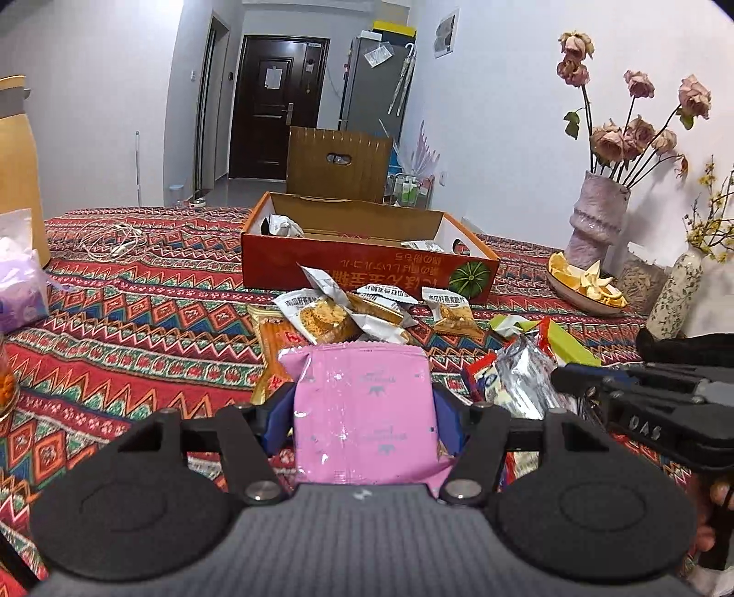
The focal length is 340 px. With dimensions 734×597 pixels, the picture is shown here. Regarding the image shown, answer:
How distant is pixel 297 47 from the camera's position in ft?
11.414

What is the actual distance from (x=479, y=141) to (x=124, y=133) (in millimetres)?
2557

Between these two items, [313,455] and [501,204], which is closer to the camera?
[313,455]

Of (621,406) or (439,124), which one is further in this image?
(439,124)

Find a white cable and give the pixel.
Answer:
(114,239)

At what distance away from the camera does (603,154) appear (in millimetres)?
482

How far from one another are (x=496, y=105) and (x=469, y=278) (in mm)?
1293

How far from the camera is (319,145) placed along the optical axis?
3.760 feet

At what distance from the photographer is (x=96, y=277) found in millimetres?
350

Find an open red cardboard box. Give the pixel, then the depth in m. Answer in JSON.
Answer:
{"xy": [367, 266], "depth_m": 0.395}

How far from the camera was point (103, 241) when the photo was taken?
0.440 meters

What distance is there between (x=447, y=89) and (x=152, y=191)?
7.543ft

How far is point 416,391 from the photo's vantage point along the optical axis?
13.0 centimetres

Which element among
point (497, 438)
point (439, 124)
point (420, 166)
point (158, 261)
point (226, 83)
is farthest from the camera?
point (226, 83)

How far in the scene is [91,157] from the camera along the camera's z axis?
1954mm

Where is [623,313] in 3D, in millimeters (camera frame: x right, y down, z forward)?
(493, 15, 519)

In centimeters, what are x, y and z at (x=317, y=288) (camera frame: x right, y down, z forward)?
(-5.0, -1.8, 35.5)

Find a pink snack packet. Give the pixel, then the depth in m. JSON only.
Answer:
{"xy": [367, 408], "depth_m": 0.125}

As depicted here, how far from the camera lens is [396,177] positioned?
197.7 centimetres

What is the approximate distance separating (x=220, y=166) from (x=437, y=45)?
3189 mm
